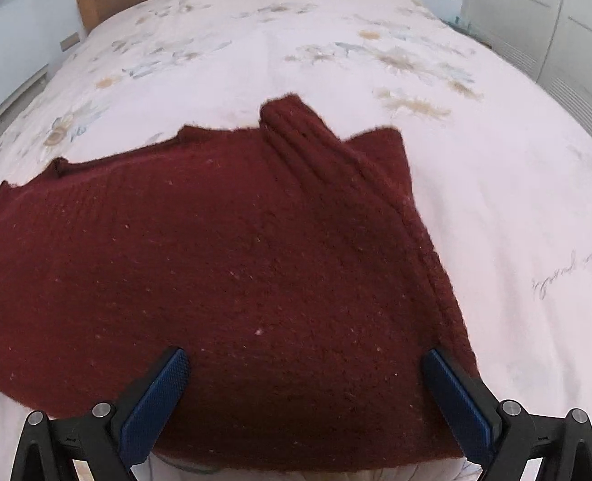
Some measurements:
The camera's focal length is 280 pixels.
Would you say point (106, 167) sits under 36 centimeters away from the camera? yes
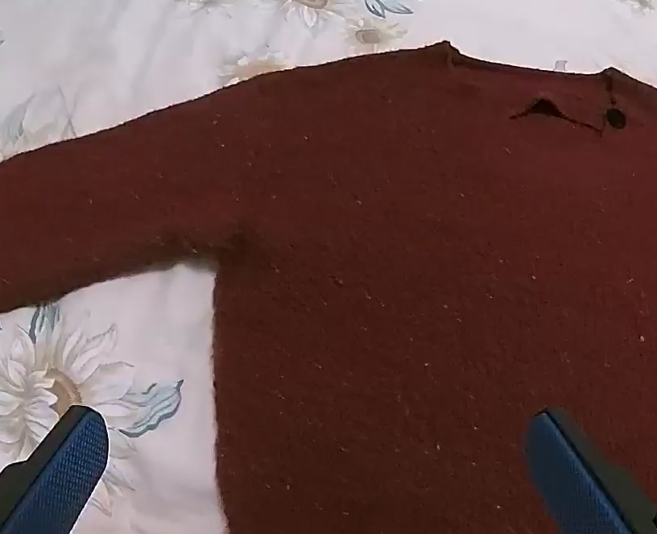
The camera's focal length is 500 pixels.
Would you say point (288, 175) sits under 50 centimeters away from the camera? yes
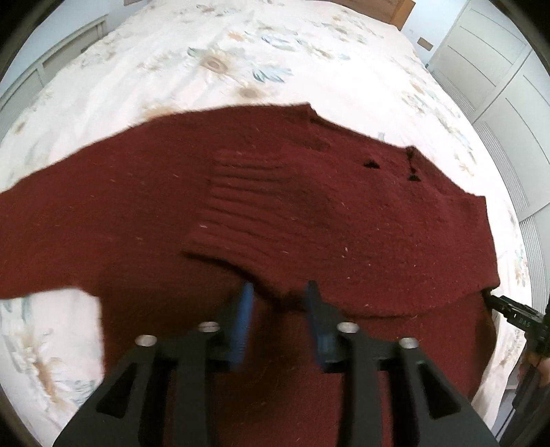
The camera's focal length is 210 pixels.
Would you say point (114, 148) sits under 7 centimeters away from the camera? no
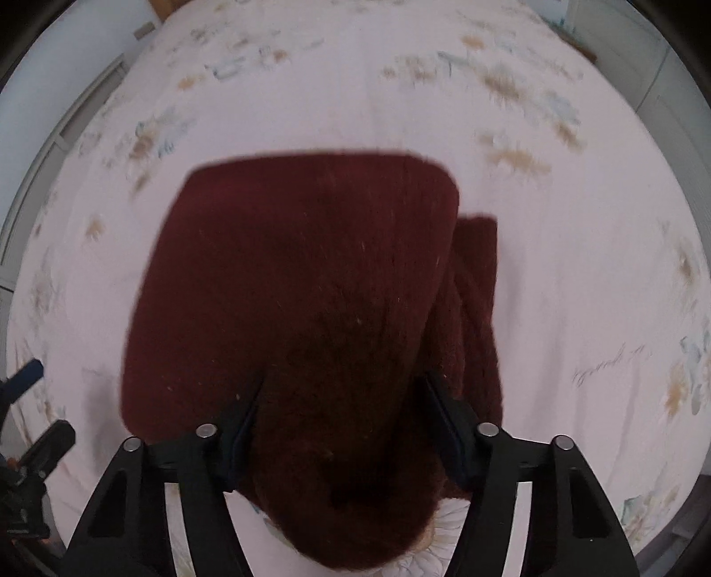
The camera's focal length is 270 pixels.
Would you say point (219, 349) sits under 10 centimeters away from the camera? no
